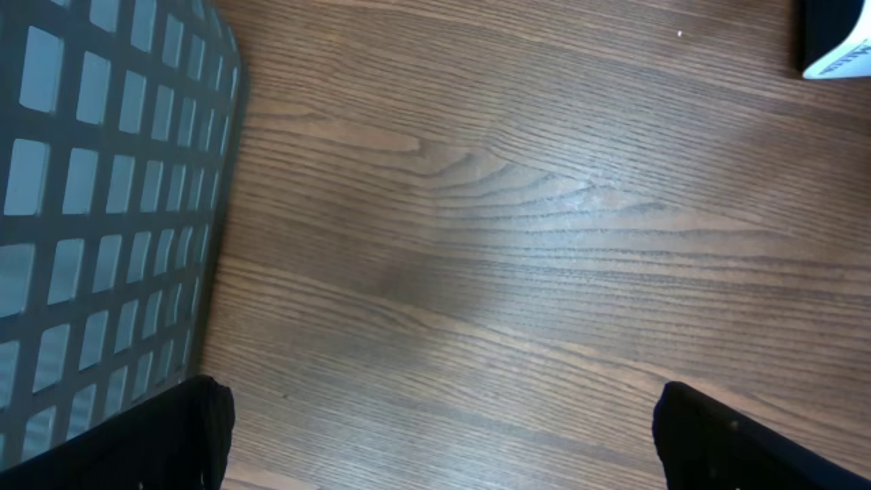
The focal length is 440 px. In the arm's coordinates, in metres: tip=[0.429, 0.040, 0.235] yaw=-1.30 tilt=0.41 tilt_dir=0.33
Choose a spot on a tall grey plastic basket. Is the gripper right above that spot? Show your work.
Tall grey plastic basket: pixel (125, 76)
Where the gripper would land: (444, 275)
Offset right in the image ≈ -0.139 m
Offset up in the image ≈ 0.102 m
Image right, in the arm's axes = (cos(yaw), sin(yaw)) = (cos(-1.30), sin(-1.30)) = (0.267, -0.964)
Image up, in the arm's axes = (-sin(yaw), cos(yaw)) = (0.964, 0.267)
Move = offset right · image right + offset up · image up = -0.139 · (0.267, -0.964) + 0.102 · (0.964, 0.267) = (0.061, 0.161) m
New position = tip + move = (0.429, 0.040) + (0.061, 0.161) = (0.490, 0.201) m
Distance to move = √(0.061² + 0.161²) = 0.172 m
Lined up (within 0.02 m)? 0.172 ≥ 0.02, so no
